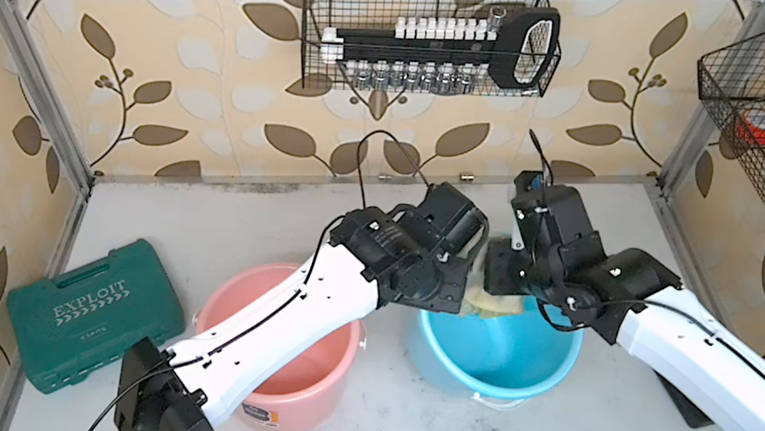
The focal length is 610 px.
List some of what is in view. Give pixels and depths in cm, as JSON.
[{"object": "black socket holder rail", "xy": [450, 54], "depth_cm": 87.1}, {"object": "green tool case", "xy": [69, 326], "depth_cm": 96.2}]
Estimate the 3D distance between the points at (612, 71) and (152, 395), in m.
0.945
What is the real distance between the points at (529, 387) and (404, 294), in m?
0.276
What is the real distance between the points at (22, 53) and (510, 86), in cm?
78.6
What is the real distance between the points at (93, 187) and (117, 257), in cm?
26.5
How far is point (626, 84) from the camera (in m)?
1.095
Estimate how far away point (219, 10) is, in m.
0.986
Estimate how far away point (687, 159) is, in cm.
119.6
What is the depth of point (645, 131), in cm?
117.2
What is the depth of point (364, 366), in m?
0.981
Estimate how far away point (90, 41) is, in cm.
103.1
